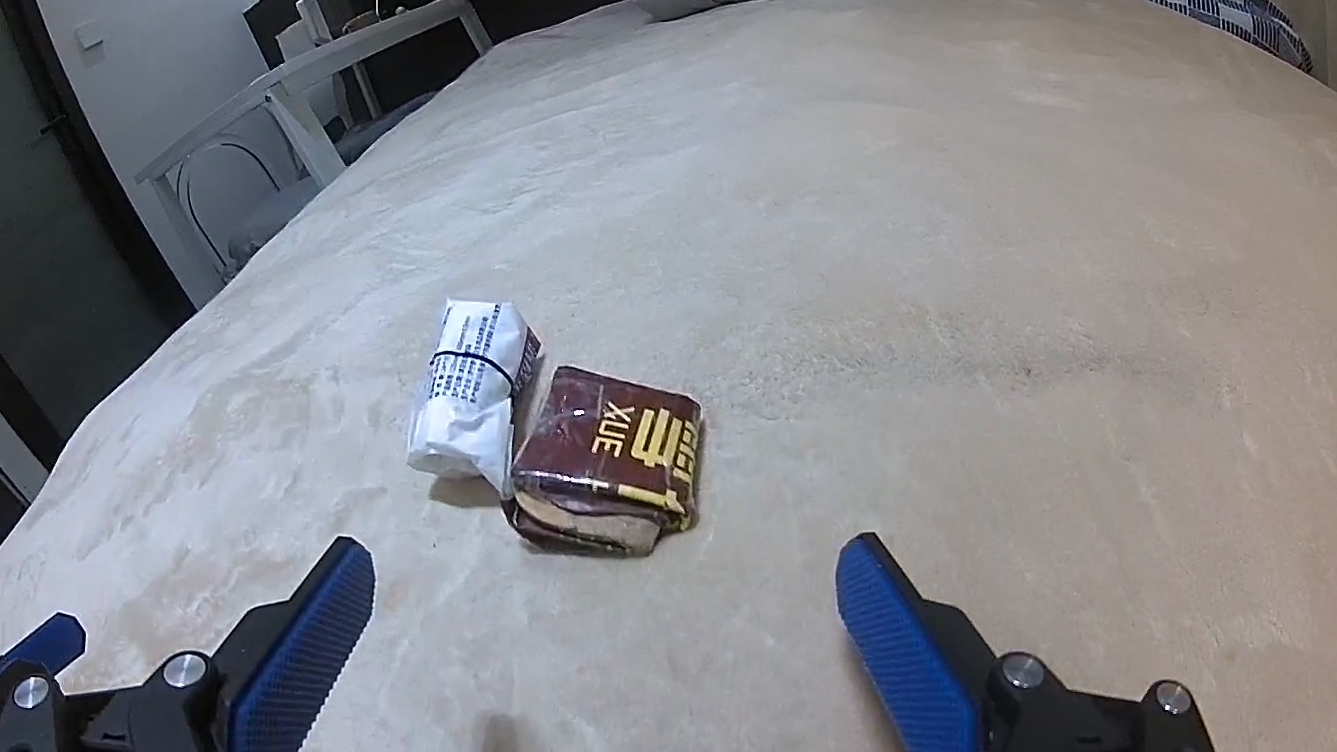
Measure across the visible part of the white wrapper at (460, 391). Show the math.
Physical span ≈ 3.7 cm
Endpoints: (420, 384), (512, 402)
Span in pixels = √((512 − 420)² + (402 − 384)²) = 94 px
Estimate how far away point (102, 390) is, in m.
1.30
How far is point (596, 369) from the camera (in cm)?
25.8
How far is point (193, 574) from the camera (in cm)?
25.2
